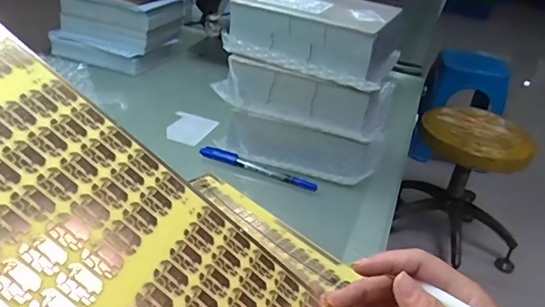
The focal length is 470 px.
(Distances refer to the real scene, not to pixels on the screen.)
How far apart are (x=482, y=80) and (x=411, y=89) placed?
142.4 cm

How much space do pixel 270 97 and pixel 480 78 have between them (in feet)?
5.943

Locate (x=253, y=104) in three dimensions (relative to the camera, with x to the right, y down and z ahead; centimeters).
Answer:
(-2.0, -5.2, 50.1)

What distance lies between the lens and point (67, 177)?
0.242 m

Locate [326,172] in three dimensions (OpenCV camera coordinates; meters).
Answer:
(0.059, 0.020, 0.512)

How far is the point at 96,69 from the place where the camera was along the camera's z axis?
0.754 metres

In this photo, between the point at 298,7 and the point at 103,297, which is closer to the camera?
the point at 103,297

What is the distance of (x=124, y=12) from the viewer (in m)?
0.671

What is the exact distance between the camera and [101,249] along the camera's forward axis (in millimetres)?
228

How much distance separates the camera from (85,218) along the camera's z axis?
0.765 feet

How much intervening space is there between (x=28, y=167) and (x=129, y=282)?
75 mm

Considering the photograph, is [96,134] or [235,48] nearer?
[96,134]

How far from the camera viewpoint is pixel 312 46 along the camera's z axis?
45.7 centimetres

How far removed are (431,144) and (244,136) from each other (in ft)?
3.258

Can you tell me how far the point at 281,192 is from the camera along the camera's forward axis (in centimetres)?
51.4

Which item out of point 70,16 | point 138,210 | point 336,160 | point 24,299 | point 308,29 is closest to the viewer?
point 24,299

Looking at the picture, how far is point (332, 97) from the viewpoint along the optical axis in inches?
18.55

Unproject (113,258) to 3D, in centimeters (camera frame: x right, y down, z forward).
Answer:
(-7.7, 5.1, 23.0)

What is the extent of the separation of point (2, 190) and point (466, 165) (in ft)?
4.234

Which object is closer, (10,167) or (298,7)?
(10,167)

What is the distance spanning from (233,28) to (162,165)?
24.1 cm

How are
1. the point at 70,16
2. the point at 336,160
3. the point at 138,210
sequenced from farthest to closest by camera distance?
the point at 70,16 > the point at 336,160 > the point at 138,210

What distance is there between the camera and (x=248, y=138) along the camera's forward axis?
51.8 cm
